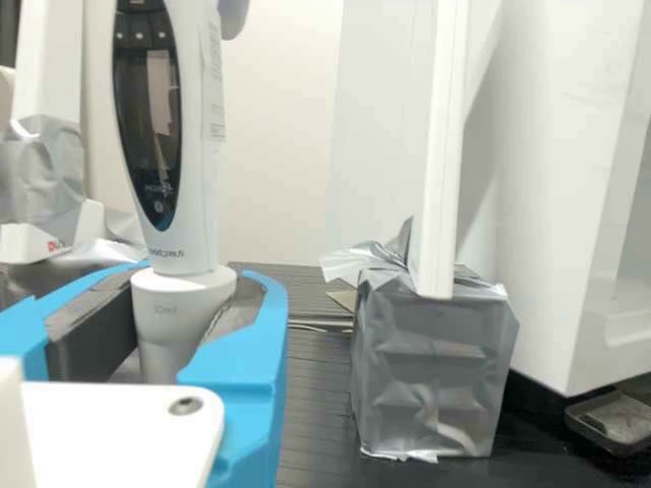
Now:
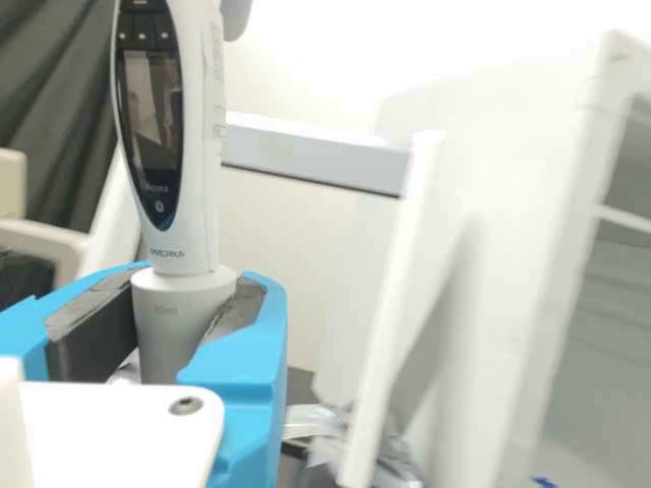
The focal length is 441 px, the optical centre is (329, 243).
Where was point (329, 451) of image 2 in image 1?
[390, 275]
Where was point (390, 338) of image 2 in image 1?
[456, 110]
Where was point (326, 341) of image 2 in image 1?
[328, 217]
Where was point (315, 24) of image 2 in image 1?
out of view
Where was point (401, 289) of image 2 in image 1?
[461, 47]
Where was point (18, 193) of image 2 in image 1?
out of view
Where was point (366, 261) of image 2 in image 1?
[368, 105]
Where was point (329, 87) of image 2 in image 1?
out of view
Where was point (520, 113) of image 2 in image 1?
out of view
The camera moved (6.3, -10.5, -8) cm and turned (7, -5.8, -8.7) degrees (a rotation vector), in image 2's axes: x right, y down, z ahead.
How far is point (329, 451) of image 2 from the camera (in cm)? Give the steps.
Match in image 1: (390, 275)
Lens distortion: small
Corrected for the turn = (390, 275) rotated by (-7, 5.8, 8.7) degrees = (428, 344)
Disparity in y = 344 - 451 = -107 px
Pixels from centre = 344 - 243 = 101 px
Depth = (focal length · move down - pixels from centre · move ahead) / disparity = (441 · (-10.5) - 101 · (-8)) / (-107) = (-4630.5 - (-808)) / (-107) = -3822.5 / (-107) = 35.7 cm
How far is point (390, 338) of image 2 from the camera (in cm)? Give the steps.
Match in image 1: (456, 110)
Lens distortion: small
Corrected for the turn = (456, 110) rotated by (-7, 5.8, 8.7) degrees = (517, 187)
Disparity in y = 187 - 338 = -151 px
Pixels from centre = 187 - 243 = -56 px
Depth = (focal length · move down - pixels from centre · move ahead) / disparity = (441 · (-10.5) - (-56) · (-8)) / (-151) = (-4630.5 - 448) / (-151) = -5078.5 / (-151) = 33.6 cm
